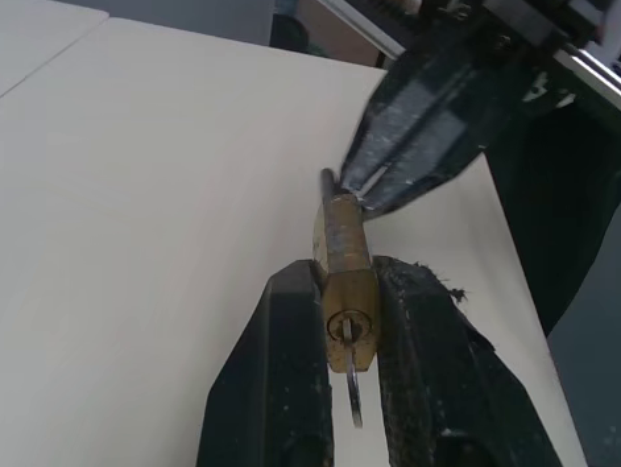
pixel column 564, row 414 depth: 0.25 metres
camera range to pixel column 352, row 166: 0.12 metres
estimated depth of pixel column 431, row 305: 0.08 metres
